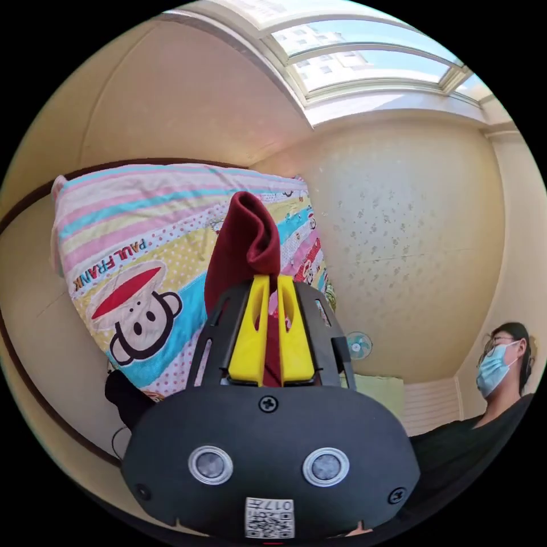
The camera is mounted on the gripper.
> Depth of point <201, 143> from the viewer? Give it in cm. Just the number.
77.2
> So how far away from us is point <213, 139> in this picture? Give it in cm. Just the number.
79.1
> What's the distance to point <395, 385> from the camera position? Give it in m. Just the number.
1.902
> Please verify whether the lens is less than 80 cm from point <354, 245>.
no
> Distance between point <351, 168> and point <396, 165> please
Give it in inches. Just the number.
17.4
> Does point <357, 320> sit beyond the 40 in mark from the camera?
yes
